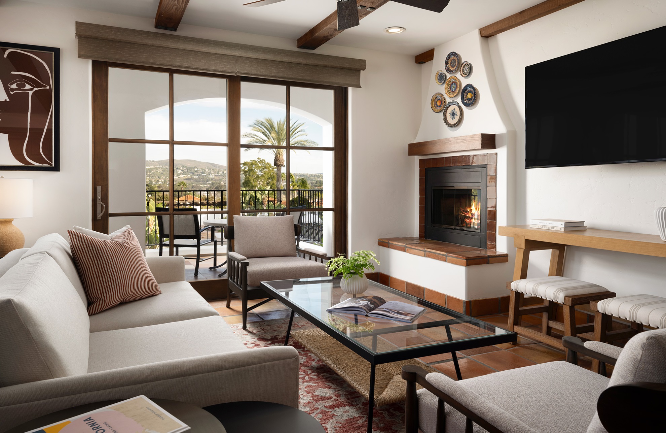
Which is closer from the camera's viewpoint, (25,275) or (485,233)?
(25,275)

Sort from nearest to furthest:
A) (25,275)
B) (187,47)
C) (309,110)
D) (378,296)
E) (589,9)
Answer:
(25,275) < (378,296) < (589,9) < (187,47) < (309,110)

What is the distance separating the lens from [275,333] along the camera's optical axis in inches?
126

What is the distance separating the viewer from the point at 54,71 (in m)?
3.52

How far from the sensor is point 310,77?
436cm

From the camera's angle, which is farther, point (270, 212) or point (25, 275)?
point (270, 212)

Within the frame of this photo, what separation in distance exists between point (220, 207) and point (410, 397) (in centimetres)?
326

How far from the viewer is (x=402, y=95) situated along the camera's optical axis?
4863 millimetres

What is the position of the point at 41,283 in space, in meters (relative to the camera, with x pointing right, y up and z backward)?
(-0.95, -0.22, -1.45)

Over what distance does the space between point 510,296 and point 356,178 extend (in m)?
1.99

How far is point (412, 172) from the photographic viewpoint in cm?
495

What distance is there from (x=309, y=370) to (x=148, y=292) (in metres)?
1.02

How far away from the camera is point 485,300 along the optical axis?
12.2 feet

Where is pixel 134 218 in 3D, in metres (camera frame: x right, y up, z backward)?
(-1.75, -0.01, -3.93)

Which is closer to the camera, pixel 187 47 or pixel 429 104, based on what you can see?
pixel 187 47

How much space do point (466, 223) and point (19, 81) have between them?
12.9ft

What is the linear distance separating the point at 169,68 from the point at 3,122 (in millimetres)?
1346

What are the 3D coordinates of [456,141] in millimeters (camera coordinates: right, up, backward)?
(1137, 688, -4098)

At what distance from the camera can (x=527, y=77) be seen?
3570 millimetres

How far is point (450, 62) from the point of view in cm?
437

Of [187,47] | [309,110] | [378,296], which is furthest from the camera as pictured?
[309,110]

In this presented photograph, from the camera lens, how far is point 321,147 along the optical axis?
15.3ft

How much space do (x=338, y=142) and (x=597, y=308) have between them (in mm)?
2938
